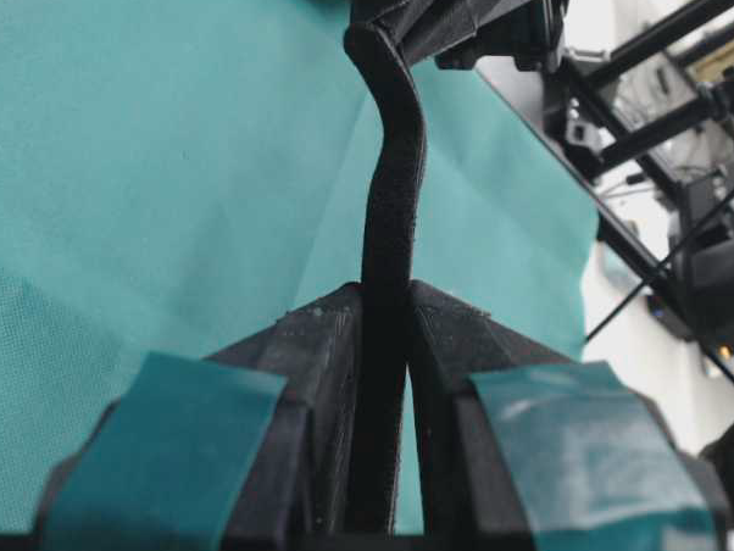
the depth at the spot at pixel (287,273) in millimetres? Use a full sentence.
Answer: The range from the camera to the spot at pixel (287,273) is 345mm.
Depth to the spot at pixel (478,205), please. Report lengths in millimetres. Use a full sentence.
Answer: The camera is separated from the spot at pixel (478,205) by 494mm.
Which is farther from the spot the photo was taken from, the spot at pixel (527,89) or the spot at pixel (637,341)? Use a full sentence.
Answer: In this photo, of the spot at pixel (527,89) and the spot at pixel (637,341), the more distant one is the spot at pixel (637,341).
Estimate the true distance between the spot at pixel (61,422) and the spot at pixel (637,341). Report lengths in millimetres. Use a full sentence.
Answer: The actual distance between the spot at pixel (61,422) and the spot at pixel (637,341) is close to 2444mm.
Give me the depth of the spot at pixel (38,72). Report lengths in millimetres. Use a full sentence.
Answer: In this image, the depth of the spot at pixel (38,72) is roughly 294mm.
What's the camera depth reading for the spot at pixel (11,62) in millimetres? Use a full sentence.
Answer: The spot at pixel (11,62) appears at a camera distance of 288mm.
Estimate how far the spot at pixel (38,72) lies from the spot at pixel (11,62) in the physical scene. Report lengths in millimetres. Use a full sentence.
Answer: A straight line from the spot at pixel (11,62) to the spot at pixel (38,72) would be 10mm long.
